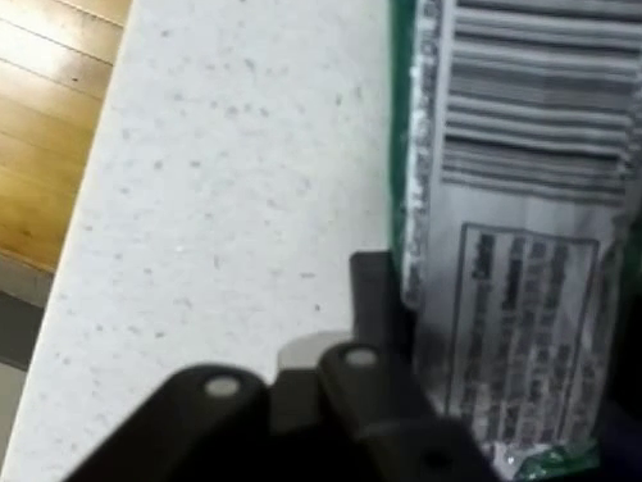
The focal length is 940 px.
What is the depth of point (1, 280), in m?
1.462
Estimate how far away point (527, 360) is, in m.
0.147
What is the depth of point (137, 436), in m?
0.108
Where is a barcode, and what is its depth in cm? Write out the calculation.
Position in the image: (549, 23)
Endpoints: (449, 72), (641, 91)
Size in the image = √((641 − 449)² + (91 − 72)²) = 193 px
Physical size ≈ 2.5 cm
Distance = focal length × physical size ÷ size in the image = 940 × 2.5 ÷ 193 = 12.2 cm
